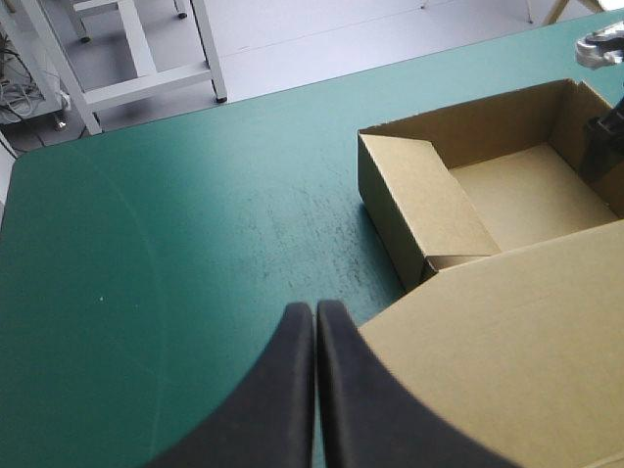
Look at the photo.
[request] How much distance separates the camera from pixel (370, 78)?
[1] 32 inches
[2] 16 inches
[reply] 1
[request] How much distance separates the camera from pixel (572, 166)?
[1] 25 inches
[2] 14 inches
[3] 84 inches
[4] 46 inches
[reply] 1
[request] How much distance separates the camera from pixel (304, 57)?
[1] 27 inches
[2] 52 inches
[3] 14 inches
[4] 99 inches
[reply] 4
